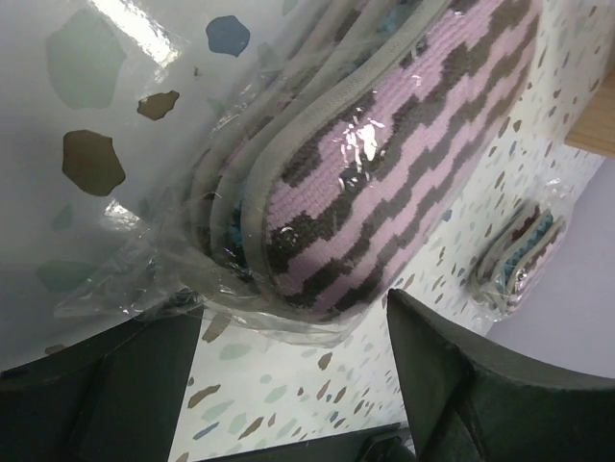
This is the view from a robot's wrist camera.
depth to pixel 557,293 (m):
0.757
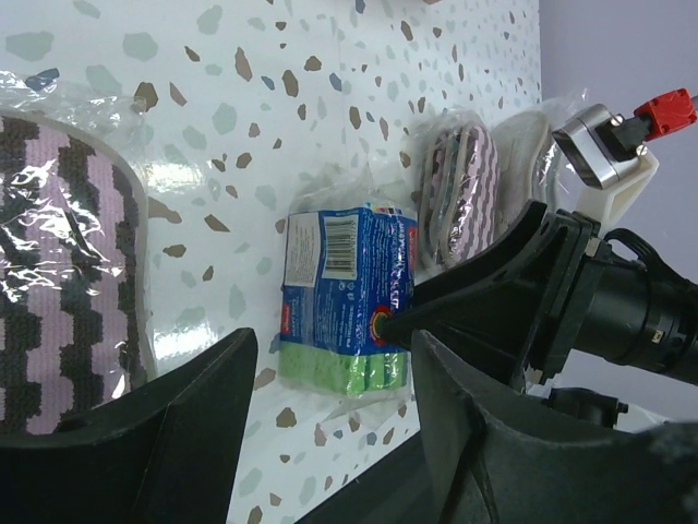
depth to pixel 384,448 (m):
0.395
